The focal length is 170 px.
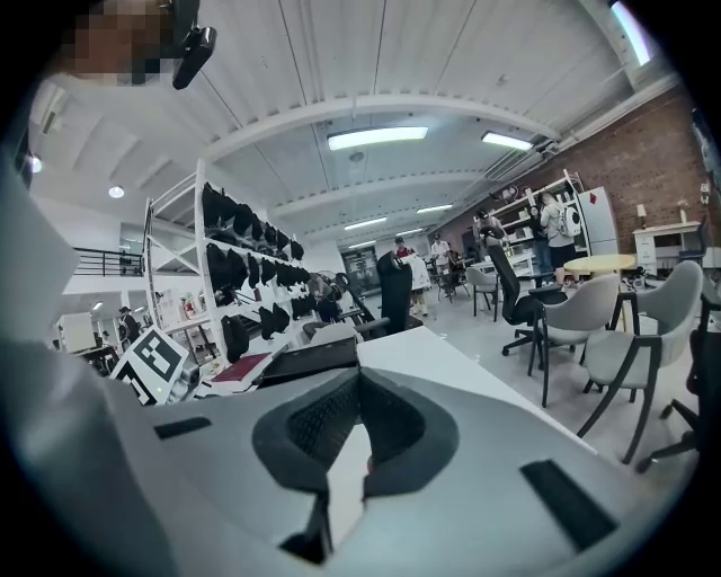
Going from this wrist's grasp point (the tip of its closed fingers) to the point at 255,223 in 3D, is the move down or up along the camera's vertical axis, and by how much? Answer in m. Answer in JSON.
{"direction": "up", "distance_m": 0.578}

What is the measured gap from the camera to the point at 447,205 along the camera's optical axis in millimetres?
3986

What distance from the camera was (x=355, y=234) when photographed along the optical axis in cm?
408.0

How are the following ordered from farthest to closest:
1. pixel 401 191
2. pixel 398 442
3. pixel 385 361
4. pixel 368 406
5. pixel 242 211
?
1. pixel 401 191
2. pixel 242 211
3. pixel 385 361
4. pixel 368 406
5. pixel 398 442

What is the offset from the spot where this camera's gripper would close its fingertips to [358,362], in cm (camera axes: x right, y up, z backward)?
(0.3, -11.7, -24.9)

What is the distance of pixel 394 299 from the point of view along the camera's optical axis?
1.21 meters

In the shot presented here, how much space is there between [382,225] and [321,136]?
264.0 cm

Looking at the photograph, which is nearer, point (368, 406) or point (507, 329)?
point (368, 406)

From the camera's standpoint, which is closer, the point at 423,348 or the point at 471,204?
the point at 423,348

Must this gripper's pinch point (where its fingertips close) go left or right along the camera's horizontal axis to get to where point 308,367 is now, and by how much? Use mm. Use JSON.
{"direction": "left", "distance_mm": 115}

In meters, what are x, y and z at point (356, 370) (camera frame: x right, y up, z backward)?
(-0.003, -0.054, -0.101)

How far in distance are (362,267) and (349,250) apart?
0.53 m

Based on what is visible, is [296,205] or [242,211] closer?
[242,211]

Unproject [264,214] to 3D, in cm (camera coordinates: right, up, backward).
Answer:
(-164.3, 120.7, -255.2)

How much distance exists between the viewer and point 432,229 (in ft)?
13.69

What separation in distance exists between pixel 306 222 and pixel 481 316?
159.24 inches

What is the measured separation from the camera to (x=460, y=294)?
142.34 inches

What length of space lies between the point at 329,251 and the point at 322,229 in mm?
587

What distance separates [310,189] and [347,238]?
5.032ft

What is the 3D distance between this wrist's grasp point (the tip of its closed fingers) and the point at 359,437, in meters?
0.21

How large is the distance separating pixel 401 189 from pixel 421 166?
71.7cm

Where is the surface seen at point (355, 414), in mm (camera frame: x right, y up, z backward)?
(-3, -85, -96)

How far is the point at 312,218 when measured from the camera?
3.77 meters

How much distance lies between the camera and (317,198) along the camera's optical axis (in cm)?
300.7

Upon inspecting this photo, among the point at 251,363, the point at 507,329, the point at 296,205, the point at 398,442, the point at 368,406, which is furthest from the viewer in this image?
the point at 296,205

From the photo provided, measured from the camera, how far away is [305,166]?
84.36 inches

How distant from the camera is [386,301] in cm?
134.2
